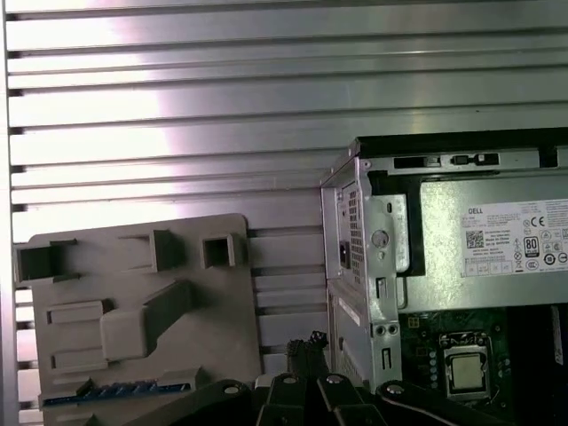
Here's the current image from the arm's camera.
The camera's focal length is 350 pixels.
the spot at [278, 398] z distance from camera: 103mm
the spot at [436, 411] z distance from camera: 101mm
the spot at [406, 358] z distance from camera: 342mm
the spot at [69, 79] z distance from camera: 361mm
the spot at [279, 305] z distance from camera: 359mm
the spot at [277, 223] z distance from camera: 359mm
